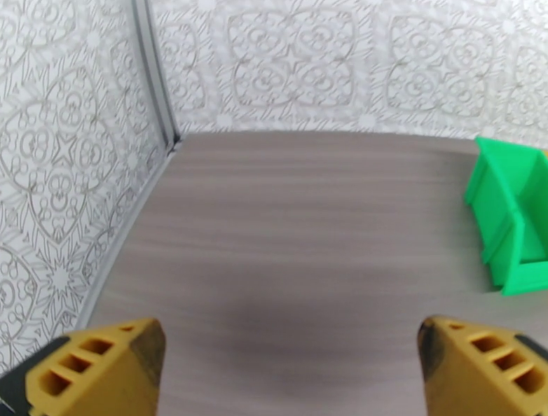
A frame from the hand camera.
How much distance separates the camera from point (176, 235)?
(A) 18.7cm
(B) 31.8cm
B
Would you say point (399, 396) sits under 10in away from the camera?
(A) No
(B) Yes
B
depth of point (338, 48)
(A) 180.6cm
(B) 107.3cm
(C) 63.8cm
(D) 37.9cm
D
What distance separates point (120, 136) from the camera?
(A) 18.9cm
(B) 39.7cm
B
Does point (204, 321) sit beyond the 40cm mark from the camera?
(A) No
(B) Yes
A
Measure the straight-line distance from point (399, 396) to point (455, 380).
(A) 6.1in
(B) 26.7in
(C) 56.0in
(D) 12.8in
A
